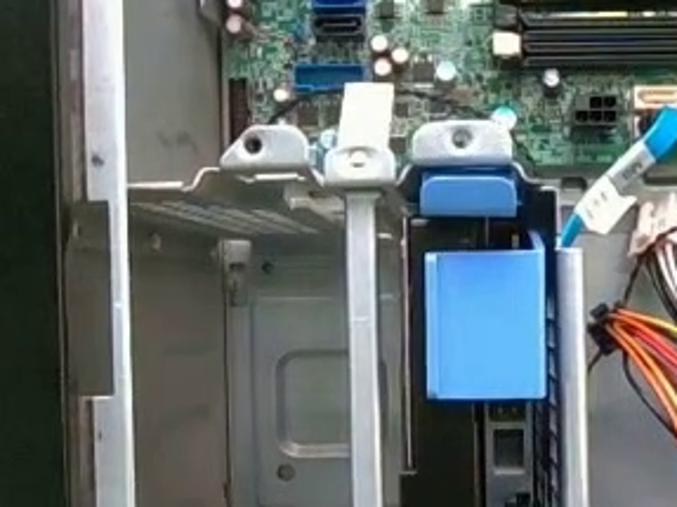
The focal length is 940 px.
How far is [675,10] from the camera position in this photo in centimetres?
29.2

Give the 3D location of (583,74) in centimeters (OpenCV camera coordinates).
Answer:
(7.9, -5.8, 29.7)

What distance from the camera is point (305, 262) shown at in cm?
32.4

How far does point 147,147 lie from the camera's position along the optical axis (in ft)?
0.815

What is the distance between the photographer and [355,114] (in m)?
0.248

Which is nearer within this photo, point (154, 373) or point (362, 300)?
point (362, 300)

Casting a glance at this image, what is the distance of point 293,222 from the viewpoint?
0.865ft

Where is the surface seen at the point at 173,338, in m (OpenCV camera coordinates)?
(-0.045, 0.024, 0.269)

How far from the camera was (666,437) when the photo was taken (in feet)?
0.988

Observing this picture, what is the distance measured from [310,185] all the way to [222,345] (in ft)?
0.488

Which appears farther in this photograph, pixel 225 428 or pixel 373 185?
pixel 225 428

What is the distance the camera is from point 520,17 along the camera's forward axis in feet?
0.964

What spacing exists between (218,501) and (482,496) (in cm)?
15.2

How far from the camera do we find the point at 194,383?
0.288 metres

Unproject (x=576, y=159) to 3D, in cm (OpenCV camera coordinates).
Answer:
(7.8, -3.1, 30.0)

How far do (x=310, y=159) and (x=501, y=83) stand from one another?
15.2 cm

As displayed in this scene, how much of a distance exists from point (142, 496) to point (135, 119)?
0.092m

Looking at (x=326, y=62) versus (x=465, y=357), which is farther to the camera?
(x=326, y=62)

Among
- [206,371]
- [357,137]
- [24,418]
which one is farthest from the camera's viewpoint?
[206,371]

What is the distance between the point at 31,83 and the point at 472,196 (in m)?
0.073

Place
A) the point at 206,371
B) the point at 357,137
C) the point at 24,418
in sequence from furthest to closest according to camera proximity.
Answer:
the point at 206,371, the point at 357,137, the point at 24,418

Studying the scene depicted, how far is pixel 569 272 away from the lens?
169mm
